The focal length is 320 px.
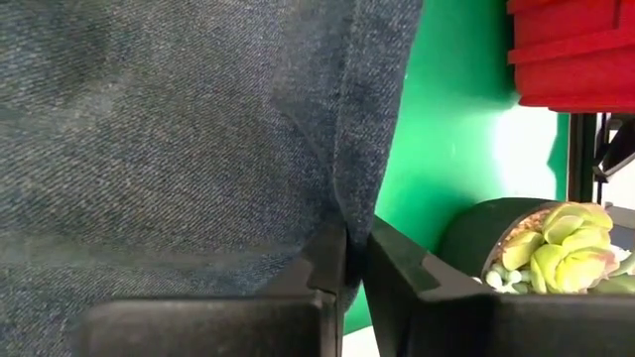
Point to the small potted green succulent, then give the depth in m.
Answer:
(556,243), 0.181 m

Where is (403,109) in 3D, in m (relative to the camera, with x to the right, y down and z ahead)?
(0.056, -0.046, 0.211)

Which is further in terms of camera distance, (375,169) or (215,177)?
(215,177)

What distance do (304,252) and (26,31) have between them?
14.0 centimetres

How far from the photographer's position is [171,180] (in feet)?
0.448

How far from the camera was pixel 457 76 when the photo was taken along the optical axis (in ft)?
0.732

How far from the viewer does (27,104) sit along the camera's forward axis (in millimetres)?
125

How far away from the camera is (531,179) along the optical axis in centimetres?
27.1

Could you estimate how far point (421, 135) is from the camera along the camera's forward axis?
0.219m

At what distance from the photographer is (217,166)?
0.143 metres

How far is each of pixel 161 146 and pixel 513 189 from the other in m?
0.264

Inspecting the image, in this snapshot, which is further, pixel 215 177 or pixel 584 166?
pixel 584 166

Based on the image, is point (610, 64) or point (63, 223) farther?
point (610, 64)

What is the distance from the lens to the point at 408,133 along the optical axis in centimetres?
21.5

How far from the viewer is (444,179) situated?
0.233 meters

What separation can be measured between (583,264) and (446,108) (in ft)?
0.404

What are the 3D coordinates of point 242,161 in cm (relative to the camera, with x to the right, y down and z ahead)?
(-3.4, -0.8, 14.5)
